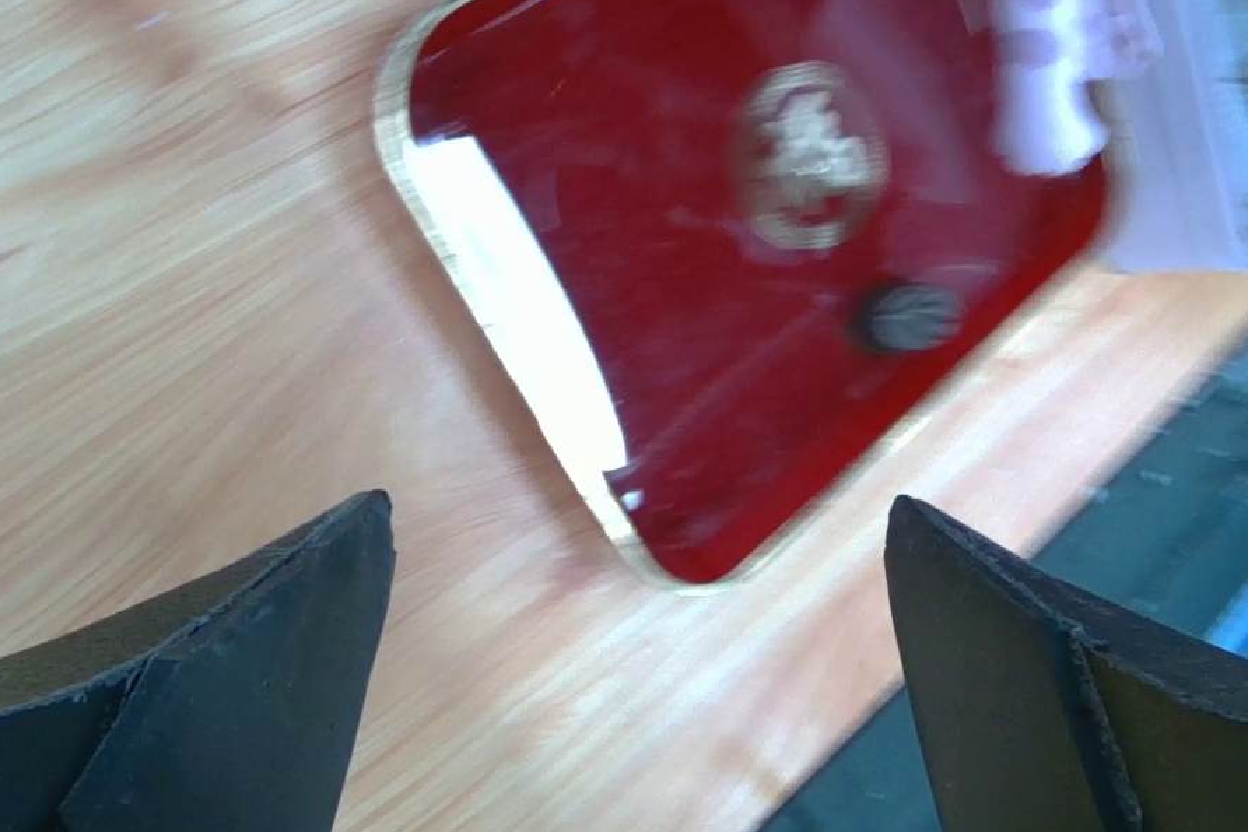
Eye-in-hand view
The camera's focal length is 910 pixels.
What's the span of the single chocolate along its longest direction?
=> 3.4 centimetres
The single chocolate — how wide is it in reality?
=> 2.2 centimetres
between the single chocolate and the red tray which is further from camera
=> the single chocolate
